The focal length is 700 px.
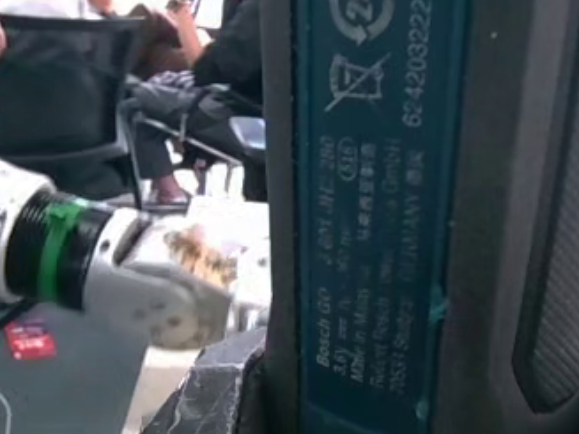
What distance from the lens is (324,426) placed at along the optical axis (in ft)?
0.230

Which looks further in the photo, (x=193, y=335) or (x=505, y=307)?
(x=193, y=335)

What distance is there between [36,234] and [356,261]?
28.5cm

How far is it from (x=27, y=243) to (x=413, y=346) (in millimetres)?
289

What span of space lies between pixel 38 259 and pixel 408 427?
28.4 cm

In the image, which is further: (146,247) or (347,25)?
(146,247)

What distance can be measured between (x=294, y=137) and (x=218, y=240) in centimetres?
24.4

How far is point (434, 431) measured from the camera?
64 millimetres

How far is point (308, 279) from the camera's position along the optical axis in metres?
0.066

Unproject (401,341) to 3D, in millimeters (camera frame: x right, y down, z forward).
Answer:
(10, 11, 62)

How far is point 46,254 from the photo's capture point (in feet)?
1.053

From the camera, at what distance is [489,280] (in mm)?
59

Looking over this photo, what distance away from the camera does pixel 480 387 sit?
6.2 cm

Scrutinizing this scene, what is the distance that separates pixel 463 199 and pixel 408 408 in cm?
2.1

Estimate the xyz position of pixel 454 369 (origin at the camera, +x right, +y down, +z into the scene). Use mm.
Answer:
(15, 14, 62)

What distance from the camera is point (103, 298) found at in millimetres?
311

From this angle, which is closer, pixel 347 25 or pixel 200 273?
pixel 347 25

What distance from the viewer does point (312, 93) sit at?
61 mm

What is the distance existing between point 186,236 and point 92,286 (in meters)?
0.047

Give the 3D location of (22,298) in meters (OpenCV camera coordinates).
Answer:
(-0.122, 0.038, 0.336)

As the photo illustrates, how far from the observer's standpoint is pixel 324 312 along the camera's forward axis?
66 millimetres
